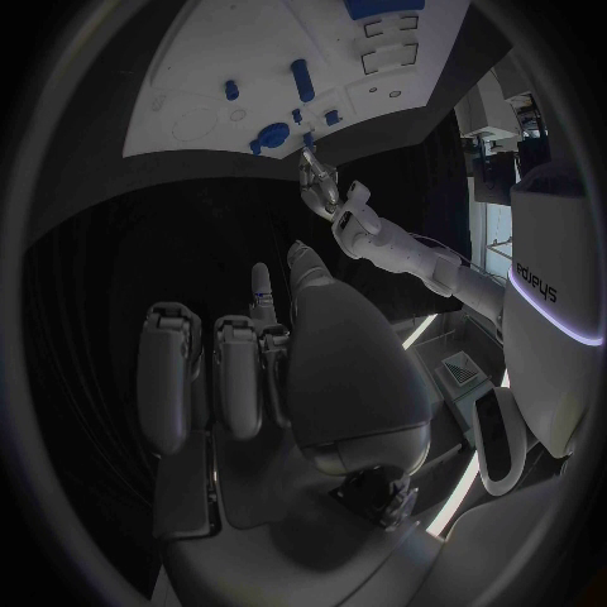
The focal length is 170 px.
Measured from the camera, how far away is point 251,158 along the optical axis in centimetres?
34.6

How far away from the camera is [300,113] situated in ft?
0.75

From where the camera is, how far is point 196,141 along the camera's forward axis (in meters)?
0.19

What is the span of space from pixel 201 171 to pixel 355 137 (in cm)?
42.2

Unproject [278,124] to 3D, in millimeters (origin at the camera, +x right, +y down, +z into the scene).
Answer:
(-38, -257, 240)

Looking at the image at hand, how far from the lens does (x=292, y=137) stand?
0.31 m

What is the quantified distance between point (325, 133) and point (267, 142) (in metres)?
0.17

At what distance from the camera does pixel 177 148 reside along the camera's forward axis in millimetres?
175

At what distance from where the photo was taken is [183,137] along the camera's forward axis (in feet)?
0.53

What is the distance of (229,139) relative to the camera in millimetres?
230

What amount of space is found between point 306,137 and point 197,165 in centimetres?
24.0

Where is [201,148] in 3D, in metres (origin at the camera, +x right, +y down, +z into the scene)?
(-0.168, -0.210, 0.214)

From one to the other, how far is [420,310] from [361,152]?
1262 mm

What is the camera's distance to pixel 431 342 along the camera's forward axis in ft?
7.90

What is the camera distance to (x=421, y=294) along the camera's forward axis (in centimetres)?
123.0

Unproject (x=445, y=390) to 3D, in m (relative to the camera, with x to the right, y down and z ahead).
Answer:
(2.128, 1.030, 1.809)
